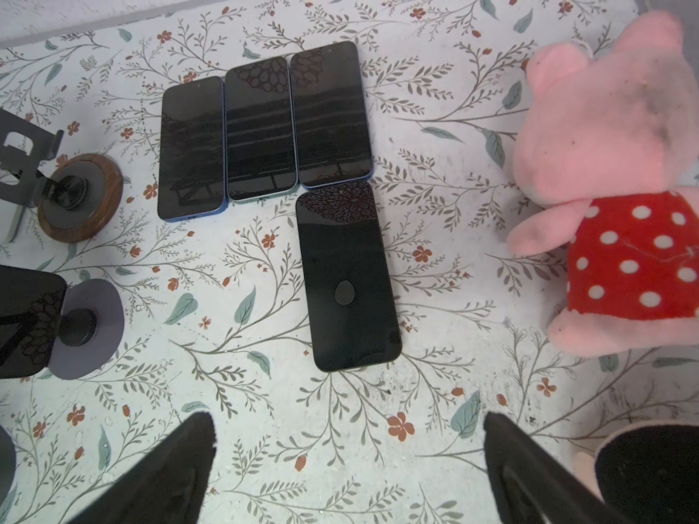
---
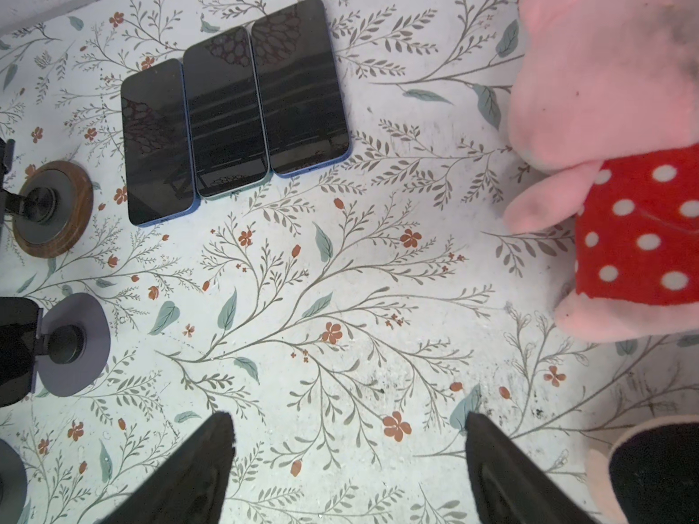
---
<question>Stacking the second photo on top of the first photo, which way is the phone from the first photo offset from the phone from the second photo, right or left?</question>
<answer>right</answer>
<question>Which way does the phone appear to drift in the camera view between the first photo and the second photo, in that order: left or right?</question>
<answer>left</answer>
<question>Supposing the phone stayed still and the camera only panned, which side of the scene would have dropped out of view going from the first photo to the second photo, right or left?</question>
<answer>left</answer>
